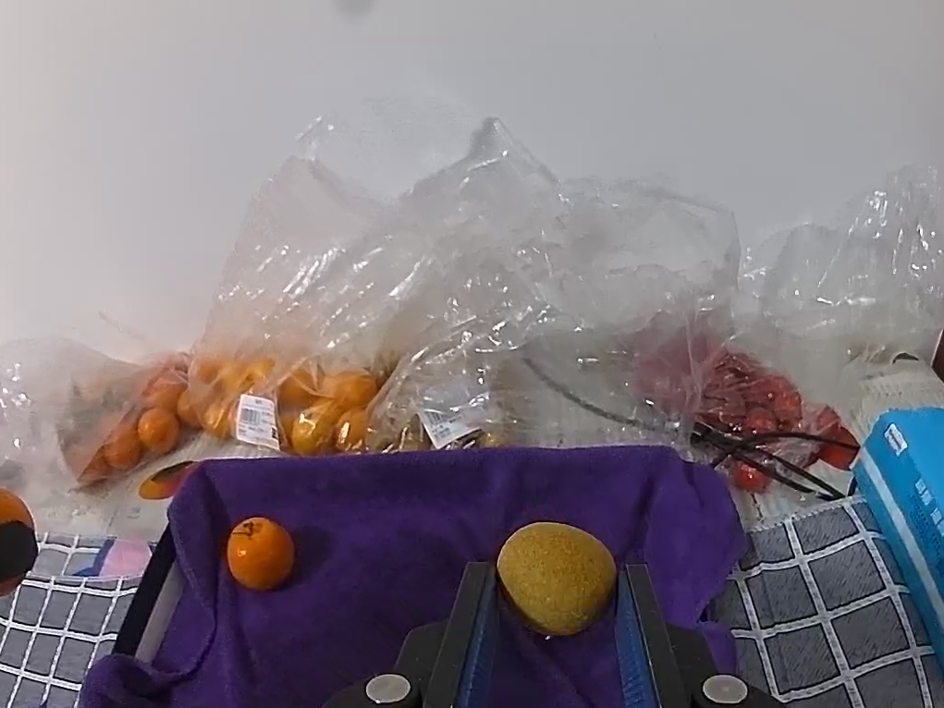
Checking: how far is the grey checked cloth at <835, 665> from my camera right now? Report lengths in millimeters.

252mm

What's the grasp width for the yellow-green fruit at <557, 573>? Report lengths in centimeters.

2.4cm

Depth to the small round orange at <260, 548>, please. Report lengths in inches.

11.4in

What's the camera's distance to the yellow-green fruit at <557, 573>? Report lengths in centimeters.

11.2cm

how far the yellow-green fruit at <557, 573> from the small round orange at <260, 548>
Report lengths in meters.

0.249m

